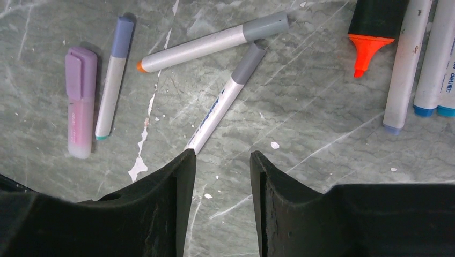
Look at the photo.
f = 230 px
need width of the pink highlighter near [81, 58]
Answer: 2.3 centimetres
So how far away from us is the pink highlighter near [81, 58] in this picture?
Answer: 19.3 centimetres
